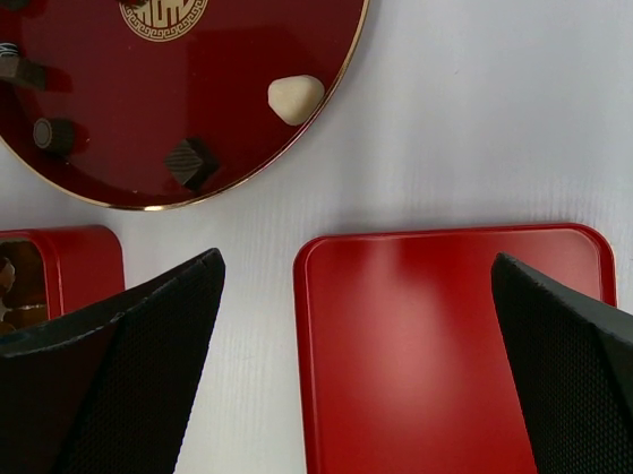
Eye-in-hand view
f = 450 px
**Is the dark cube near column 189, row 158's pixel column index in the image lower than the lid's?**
yes

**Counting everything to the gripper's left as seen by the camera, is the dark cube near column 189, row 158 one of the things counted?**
yes

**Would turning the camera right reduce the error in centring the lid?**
yes

